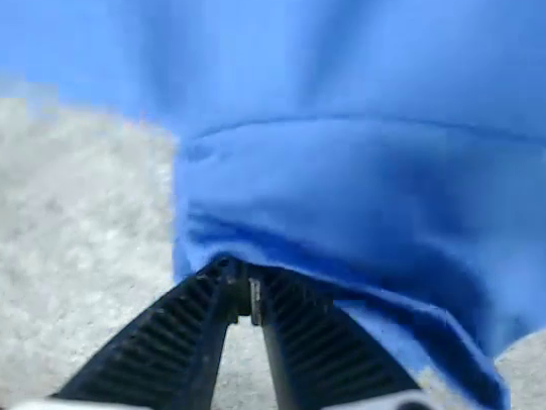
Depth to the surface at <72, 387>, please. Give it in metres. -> Around 0.085m
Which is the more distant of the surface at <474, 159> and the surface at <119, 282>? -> The surface at <119, 282>
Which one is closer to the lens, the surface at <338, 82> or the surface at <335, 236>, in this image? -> The surface at <338, 82>
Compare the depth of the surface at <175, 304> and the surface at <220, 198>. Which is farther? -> The surface at <220, 198>
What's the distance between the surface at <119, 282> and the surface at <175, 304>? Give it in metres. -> Around 0.063m
